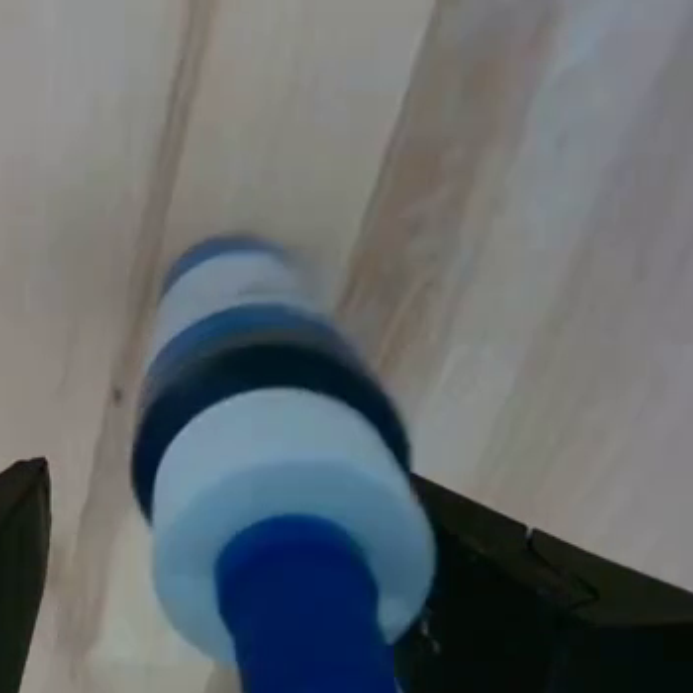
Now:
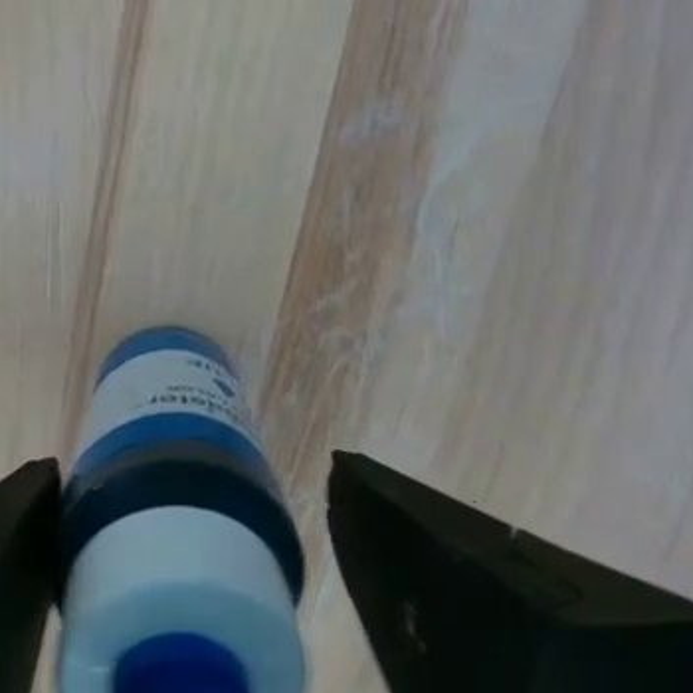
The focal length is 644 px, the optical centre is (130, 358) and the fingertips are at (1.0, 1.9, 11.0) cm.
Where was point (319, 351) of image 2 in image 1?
[405, 262]
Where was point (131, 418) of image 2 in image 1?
[201, 318]
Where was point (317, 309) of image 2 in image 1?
[407, 215]
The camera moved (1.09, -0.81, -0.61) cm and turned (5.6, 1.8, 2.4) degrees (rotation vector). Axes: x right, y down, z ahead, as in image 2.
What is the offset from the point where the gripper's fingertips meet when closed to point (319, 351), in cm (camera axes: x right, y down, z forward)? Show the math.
Same point in image 1: (405, 262)
Lens distortion: small
Corrected for the turn = (405, 262) rotated by (-5.6, -1.8, -2.4) degrees = (376, 316)
Disparity in x = 376 − 319 = 57 px
Pixels from centre = 376 − 130 = 246 px
Depth = (focal length × move right − pixels from centre × move ahead) / disparity = (644 × 1.09 − 246 × (-0.61)) / 57 = (701.96 − (-150.06)) / 57 = 852.02 / 57 = 14.9 cm
Right of the camera = (x − centre x) × depth / focal length = (319 − 130) × 14.9 / 644 = 4.4 cm
Down from the camera = (y − centre y) × depth / focal length = (351 − 358) × 14.9 / 644 = -0.2 cm
From the fingertips = (right, down, depth) − fingertips = (4.4, -0.2, 14.9) − (1.0, 1.9, 11.0) = (3.4, -2.1, 3.9) cm
Between the fingers? no
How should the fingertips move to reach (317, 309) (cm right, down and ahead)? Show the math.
Same point in image 1: (407, 215)
Lens distortion: small
Corrected for the turn = (407, 215) rotated by (-5.6, -1.8, -2.4) degrees = (374, 271)
Disparity in x = 374 − 317 = 57 px
Pixels from centre = 374 − 130 = 244 px
Depth = (focal length × move right − pixels from centre × move ahead) / disparity = (644 × 1.09 − 244 × (-0.61)) / 57 = (701.96 − (-148.84)) / 57 = 850.8 / 57 = 14.9 cm
Right of the camera = (x − centre x) × depth / focal length = (317 − 130) × 14.9 / 644 = 4.3 cm
Down from the camera = (y − centre y) × depth / focal length = (309 − 358) × 14.9 / 644 = -1.1 cm
From the fingertips = (right, down, depth) − fingertips = (4.3, -1.1, 14.9) − (1.0, 1.9, 11.0) = (3.3, -3.0, 3.9) cm
Between the fingers? no
